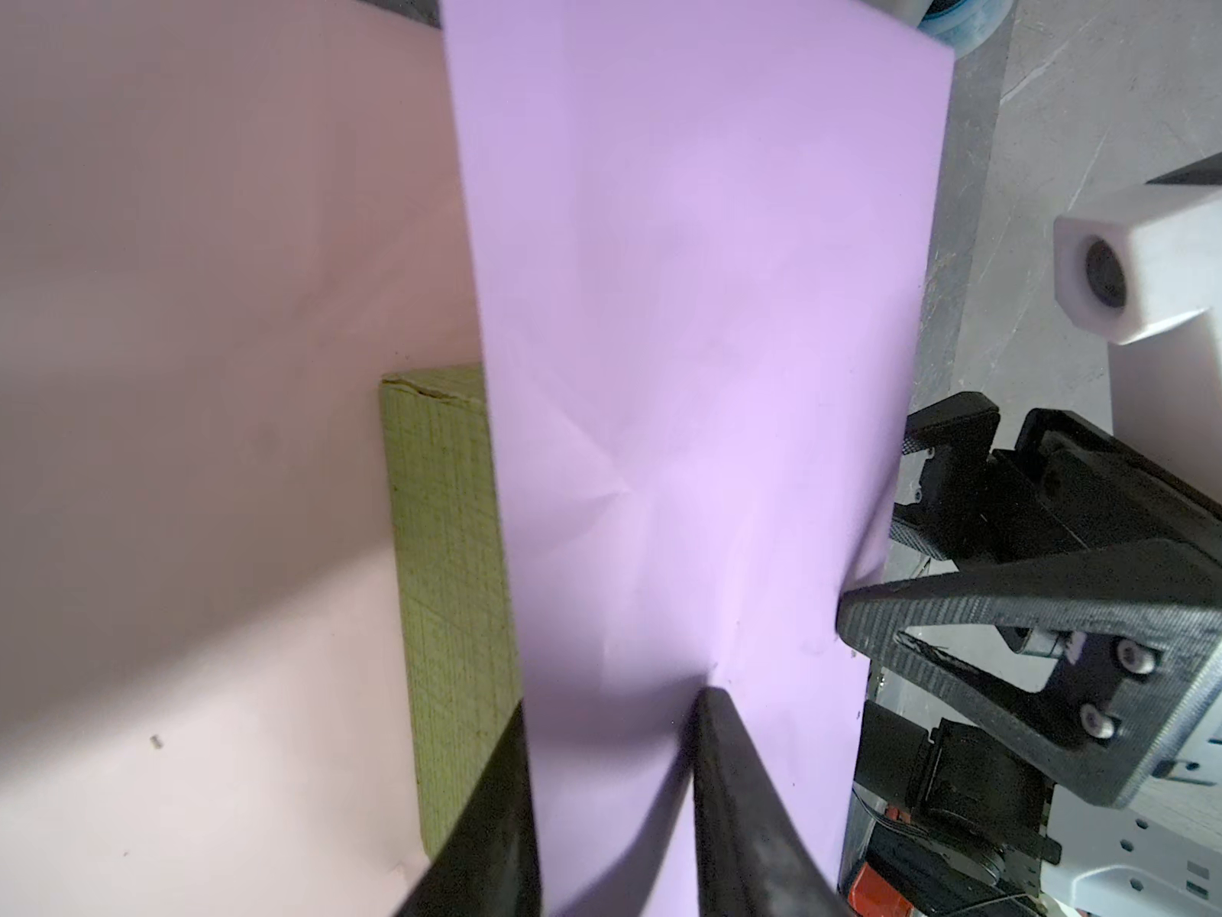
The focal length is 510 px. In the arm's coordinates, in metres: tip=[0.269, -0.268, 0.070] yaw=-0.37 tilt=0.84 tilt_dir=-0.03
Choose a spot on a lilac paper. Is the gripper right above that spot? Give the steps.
Lilac paper: at (703, 147)
Spot straight below the gripper: (619, 731)
Offset right in the image ≈ -0.007 m, ignoring height (the point only appears right of the landing spot because of the viewpoint)
Offset up in the image ≈ 0.087 m
Image right, in the arm's axes = (cos(yaw), sin(yaw)) = (cos(-0.37), sin(-0.37)) = (0.932, -0.362)
Image up, in the arm's axes = (-sin(yaw), cos(yaw)) = (0.362, 0.932)
Move = offset right · image right + offset up · image up = -0.007 · (0.932, -0.362) + 0.087 · (0.362, 0.932) = (0.025, 0.084) m
New position = tip + move = (0.269, -0.268) + (0.025, 0.084) = (0.294, -0.184) m
Distance to move = √(0.025² + 0.084²) = 0.088 m
Lined up (within 0.02 m)? 0.088 ≥ 0.02, so no
